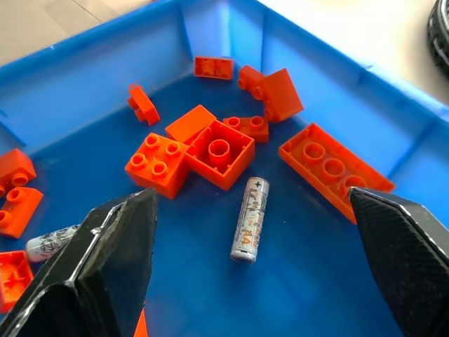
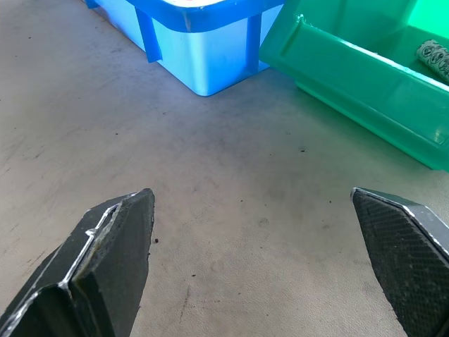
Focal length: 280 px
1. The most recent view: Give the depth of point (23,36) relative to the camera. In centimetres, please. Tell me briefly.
The range from the camera to point (23,36) is 26.0 cm.
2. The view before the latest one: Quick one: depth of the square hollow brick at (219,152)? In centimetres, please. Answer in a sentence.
The image puts the square hollow brick at (219,152) at a depth of 16.8 cm.
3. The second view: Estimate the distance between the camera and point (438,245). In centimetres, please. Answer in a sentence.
From where the picture was taken, point (438,245) is about 6.2 cm away.
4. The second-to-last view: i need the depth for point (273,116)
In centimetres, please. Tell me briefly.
Point (273,116) appears at a camera distance of 18.2 cm.
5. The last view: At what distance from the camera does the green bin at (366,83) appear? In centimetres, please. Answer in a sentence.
The green bin at (366,83) appears at a camera distance of 15.3 cm.
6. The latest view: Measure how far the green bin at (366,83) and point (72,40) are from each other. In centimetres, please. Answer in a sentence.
A string stretched from the green bin at (366,83) to point (72,40) would measure 25.6 cm.
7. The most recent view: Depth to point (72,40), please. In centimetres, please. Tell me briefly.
Looking through the camera, point (72,40) is about 25.7 cm away.
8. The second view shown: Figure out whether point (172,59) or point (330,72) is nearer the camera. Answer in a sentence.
Of point (330,72) and point (172,59), the lower depth value goes to point (330,72).
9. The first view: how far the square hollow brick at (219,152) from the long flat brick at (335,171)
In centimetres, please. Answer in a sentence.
The distance separating the square hollow brick at (219,152) and the long flat brick at (335,171) is roughly 6.8 cm.
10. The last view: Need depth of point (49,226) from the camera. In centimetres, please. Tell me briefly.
Measured from the camera, point (49,226) is 14.2 cm away.
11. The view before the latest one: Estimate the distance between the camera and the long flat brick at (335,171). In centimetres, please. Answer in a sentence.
From the lens, the long flat brick at (335,171) is about 15.5 cm away.
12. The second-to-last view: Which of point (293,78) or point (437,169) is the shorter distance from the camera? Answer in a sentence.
Of point (437,169) and point (293,78), the one nearer the lens is point (437,169).
